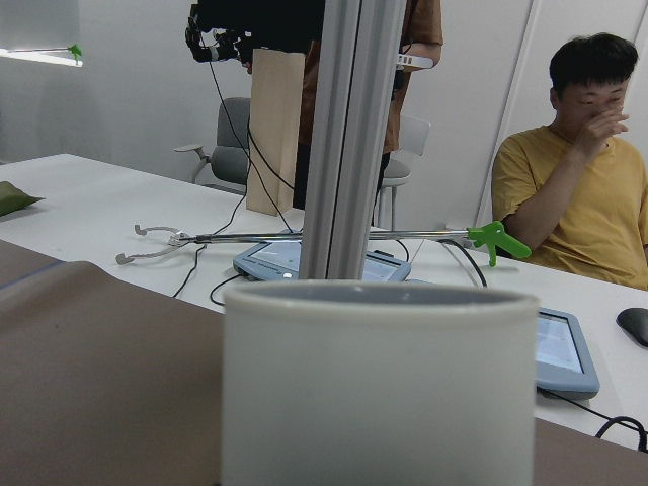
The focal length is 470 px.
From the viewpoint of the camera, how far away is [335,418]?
0.297 feet

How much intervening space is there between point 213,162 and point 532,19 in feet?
5.249

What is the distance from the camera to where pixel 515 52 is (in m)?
2.039

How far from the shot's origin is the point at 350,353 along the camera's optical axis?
0.089 metres

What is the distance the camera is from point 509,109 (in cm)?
211.6

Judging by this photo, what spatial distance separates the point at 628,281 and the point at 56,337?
53.31 inches

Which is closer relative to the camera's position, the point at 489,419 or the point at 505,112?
the point at 489,419

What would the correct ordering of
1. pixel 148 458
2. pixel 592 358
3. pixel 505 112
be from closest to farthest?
pixel 148 458, pixel 592 358, pixel 505 112

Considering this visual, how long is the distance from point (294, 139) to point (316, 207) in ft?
2.577

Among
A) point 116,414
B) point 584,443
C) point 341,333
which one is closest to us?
point 341,333

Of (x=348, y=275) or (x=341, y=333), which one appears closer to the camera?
(x=341, y=333)

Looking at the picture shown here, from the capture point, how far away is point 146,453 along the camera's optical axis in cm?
37.8

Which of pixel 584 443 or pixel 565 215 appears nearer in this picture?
pixel 584 443

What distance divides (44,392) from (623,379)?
2.555 feet

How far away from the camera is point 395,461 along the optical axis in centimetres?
9.2

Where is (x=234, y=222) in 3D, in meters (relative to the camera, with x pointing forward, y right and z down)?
(1.142, -0.222, -0.047)

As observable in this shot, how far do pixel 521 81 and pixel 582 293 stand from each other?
1.399 m

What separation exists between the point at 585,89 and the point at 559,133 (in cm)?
15.8

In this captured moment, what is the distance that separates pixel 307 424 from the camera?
92mm

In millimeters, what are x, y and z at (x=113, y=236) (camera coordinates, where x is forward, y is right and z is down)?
(988, -446, -11)

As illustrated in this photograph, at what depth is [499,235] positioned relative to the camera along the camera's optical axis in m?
0.992

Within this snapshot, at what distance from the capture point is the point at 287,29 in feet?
3.422

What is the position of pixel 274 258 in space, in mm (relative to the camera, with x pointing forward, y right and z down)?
(905, -97, 33)
